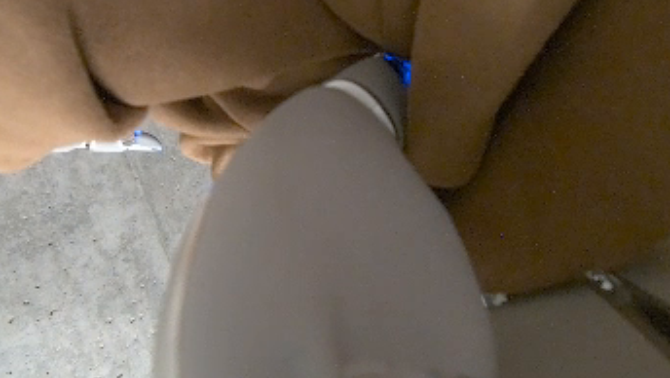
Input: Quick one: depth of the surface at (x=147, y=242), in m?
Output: 0.877
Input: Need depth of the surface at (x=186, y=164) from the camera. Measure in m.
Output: 0.971
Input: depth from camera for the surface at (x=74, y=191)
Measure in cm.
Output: 79.2
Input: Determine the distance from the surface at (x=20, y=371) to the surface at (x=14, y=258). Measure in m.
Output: 0.166
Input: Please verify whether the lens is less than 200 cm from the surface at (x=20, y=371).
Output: Yes
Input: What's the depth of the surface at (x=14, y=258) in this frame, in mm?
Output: 708
